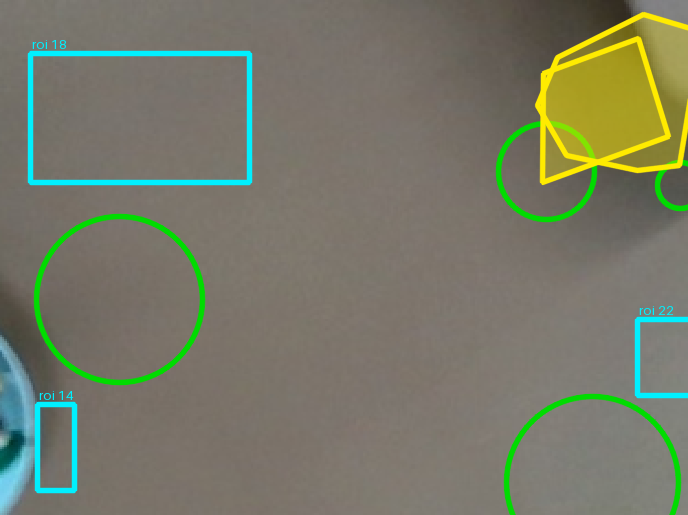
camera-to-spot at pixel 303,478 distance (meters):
0.536
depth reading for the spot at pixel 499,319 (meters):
0.531
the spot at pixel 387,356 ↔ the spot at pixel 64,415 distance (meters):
0.181
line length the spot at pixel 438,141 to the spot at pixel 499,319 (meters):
0.118
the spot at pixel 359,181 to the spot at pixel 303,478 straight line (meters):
0.185
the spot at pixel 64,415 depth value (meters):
0.473
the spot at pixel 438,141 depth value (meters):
0.474
